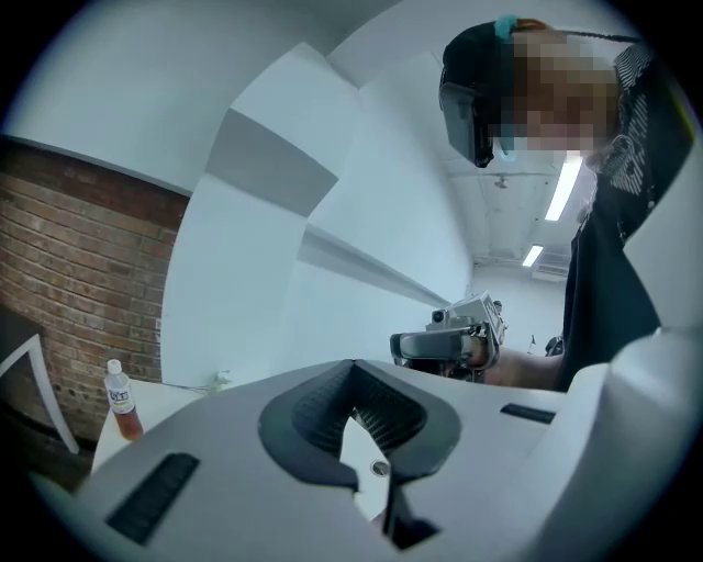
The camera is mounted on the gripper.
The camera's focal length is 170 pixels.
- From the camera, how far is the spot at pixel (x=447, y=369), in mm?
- ~183 mm
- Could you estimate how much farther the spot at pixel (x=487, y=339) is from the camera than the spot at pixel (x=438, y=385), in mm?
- ~103 mm
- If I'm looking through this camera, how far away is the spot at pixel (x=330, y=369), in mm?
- ~90 mm
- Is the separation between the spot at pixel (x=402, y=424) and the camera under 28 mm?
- no
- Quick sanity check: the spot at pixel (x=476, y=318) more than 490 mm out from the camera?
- no
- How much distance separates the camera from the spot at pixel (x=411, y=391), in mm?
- ~65 mm
